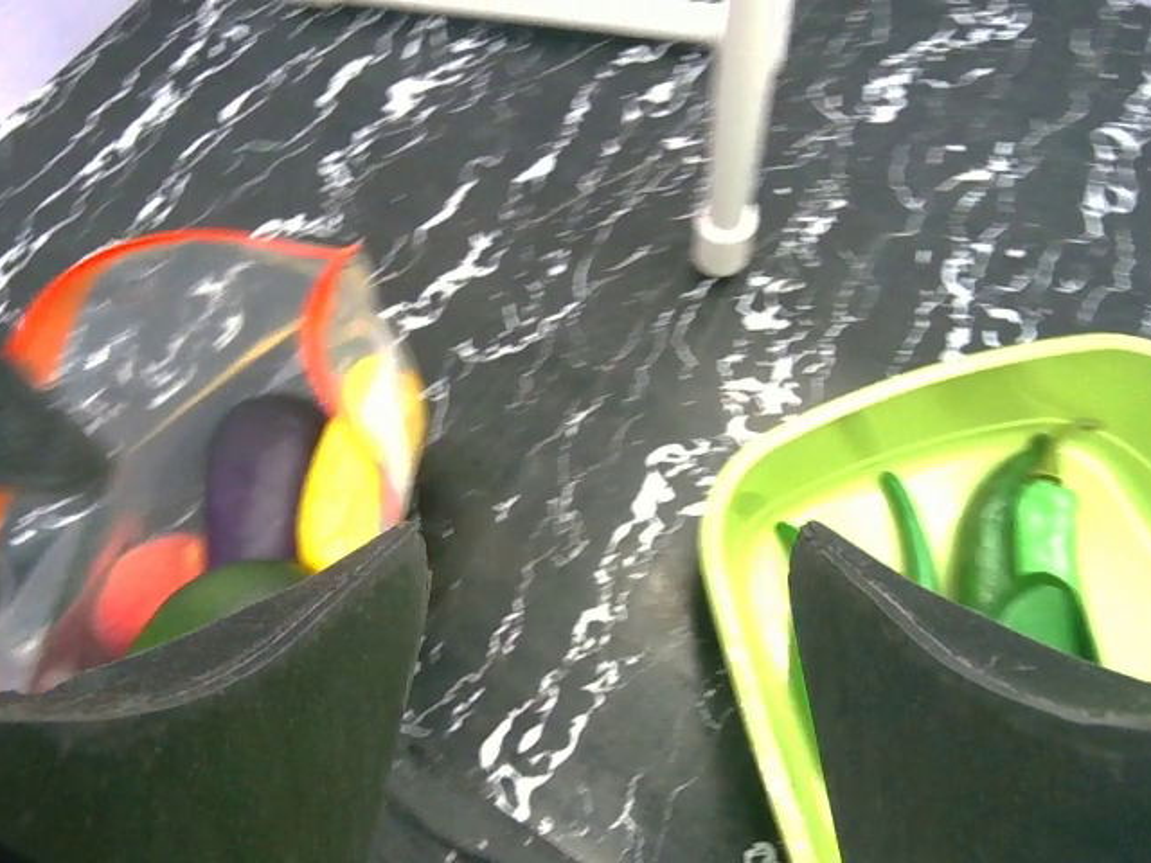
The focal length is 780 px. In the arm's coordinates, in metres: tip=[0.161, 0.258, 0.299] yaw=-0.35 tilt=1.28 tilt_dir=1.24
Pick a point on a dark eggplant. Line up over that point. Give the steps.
Dark eggplant: at (263, 475)
Where the gripper would land: (647, 690)
Offset right in the image ≈ -0.186 m
Offset up in the image ≈ 0.098 m
Image right, in the arm's axes = (cos(yaw), sin(yaw)) = (cos(-0.35), sin(-0.35)) = (0.939, -0.343)
Image up, in the arm's axes = (-sin(yaw), cos(yaw)) = (0.343, 0.939)
Move = offset right · image right + offset up · image up = -0.186 · (0.939, -0.343) + 0.098 · (0.343, 0.939) = (-0.141, 0.156) m
New position = tip + move = (0.161, 0.258) + (-0.141, 0.156) = (0.020, 0.414) m
Length of the move = √((-0.141)² + 0.156²) = 0.210 m
Already lined up (within 0.02 m)? 0.210 ≥ 0.02, so no
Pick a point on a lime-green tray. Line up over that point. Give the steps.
Lime-green tray: at (936, 378)
Where the gripper would land: (647, 690)
Offset right in the image ≈ 0.149 m
Offset up in the image ≈ 0.137 m
Image right, in the arm's axes = (cos(yaw), sin(yaw)) = (cos(-0.35), sin(-0.35)) = (0.939, -0.343)
Image up, in the arm's axes = (-sin(yaw), cos(yaw)) = (0.343, 0.939)
Move = offset right · image right + offset up · image up = 0.149 · (0.939, -0.343) + 0.137 · (0.343, 0.939) = (0.187, 0.078) m
New position = tip + move = (0.161, 0.258) + (0.187, 0.078) = (0.348, 0.336) m
Length of the move = √(0.187² + 0.078²) = 0.203 m
Already lined up (within 0.02 m)? 0.203 ≥ 0.02, so no
